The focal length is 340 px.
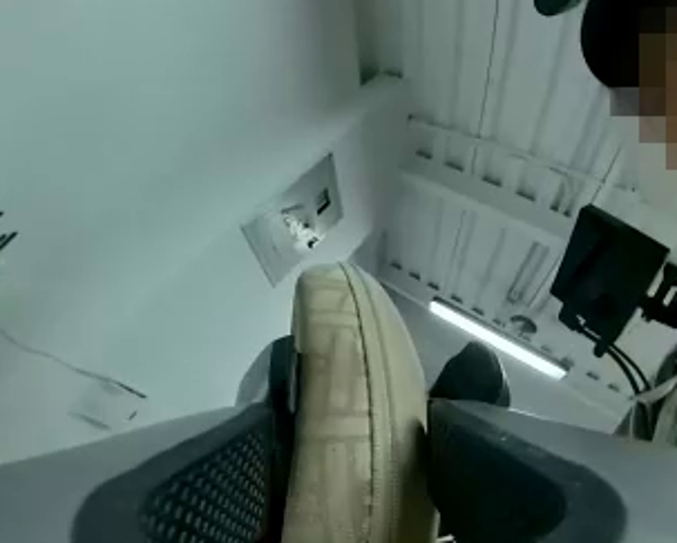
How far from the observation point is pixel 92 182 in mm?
955

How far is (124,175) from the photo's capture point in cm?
103.2

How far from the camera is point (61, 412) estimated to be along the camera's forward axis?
1.035 meters

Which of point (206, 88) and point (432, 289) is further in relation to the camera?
point (432, 289)

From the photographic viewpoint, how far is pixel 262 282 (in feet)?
5.371

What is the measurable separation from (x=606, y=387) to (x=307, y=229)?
10.210 feet

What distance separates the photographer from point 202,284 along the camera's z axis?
1342 millimetres

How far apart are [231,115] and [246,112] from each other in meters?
0.082

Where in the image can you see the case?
[354,436]

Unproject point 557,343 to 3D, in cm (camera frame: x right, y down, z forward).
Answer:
(192.1, 66.2, 265.6)

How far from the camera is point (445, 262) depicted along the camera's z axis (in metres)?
2.906

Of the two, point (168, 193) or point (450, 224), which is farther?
point (450, 224)

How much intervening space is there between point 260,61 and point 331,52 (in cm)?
46.3

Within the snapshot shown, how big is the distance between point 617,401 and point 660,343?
43.15 inches

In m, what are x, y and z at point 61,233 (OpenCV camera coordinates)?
(-0.909, -0.109, 0.936)

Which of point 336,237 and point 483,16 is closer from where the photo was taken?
point 483,16

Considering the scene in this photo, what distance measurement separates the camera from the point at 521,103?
1.481 meters

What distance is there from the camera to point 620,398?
2.566 m
